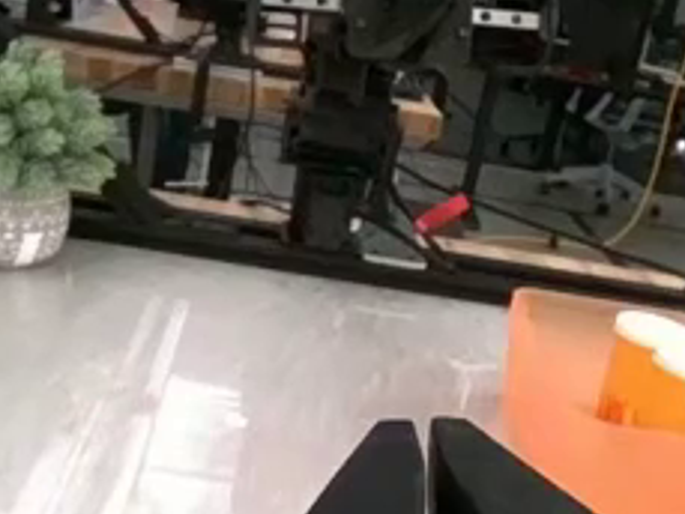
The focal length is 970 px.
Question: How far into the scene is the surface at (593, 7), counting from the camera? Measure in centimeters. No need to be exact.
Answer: ~354 centimeters

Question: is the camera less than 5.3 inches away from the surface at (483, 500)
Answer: yes

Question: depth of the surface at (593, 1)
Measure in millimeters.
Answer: ~3533 millimeters

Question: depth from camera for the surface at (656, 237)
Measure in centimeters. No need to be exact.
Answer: ~406 centimeters

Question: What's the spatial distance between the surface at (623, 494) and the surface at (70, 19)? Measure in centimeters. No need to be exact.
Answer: ~164 centimeters

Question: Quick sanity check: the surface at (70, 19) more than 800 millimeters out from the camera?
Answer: yes

